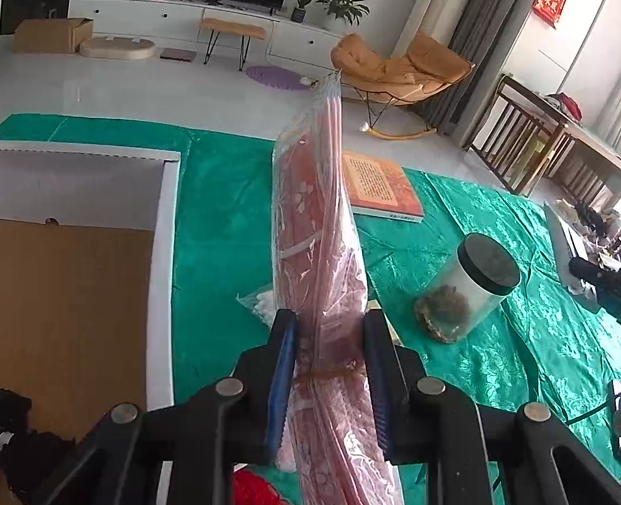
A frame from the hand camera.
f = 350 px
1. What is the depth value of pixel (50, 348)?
0.24 m
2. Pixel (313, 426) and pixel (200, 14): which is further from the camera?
Pixel (200, 14)
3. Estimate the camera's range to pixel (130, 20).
1.97 m
